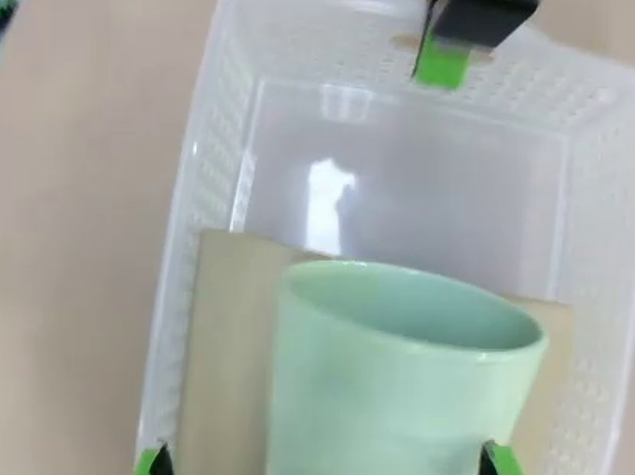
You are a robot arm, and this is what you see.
Operator: If I'm looking through this camera, how far away is the spot at column 207, row 402?
Robot: approximately 0.214 metres
Operator: If I'm looking through this camera, how far away is the spot at column 617, row 399?
Robot: approximately 0.213 metres
Operator: If I'm looking through this camera, how far away is the spot at column 489, row 308?
Robot: approximately 0.183 metres
Operator: If I'm looking through this camera, how far away is the spot at column 530, row 34?
Robot: approximately 0.231 metres
Operator: If I'm looking through this camera, how far away is the spot at column 442, row 139?
Robot: approximately 0.324 metres
Operator: If I'm looking through this camera, how far away is the spot at column 617, row 117?
Robot: approximately 0.254 metres
Operator: How far off is the spot at column 192, row 320 from whoever took this picture?
Robot: approximately 0.224 metres
